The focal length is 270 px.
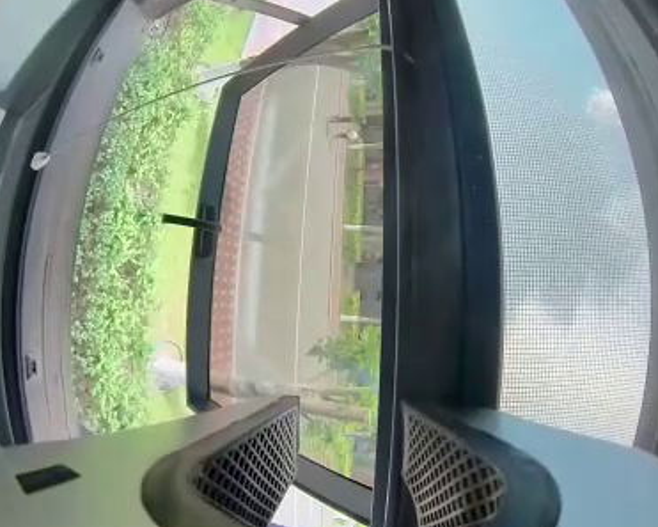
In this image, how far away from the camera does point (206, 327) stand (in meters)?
0.546

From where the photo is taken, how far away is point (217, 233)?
1.908 feet

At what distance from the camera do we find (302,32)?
1.424ft

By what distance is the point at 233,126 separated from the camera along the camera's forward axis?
0.615 meters

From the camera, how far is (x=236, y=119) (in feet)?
2.128

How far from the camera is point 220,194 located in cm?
59.0

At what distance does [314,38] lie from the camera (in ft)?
1.426

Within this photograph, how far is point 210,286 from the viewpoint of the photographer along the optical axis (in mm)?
557
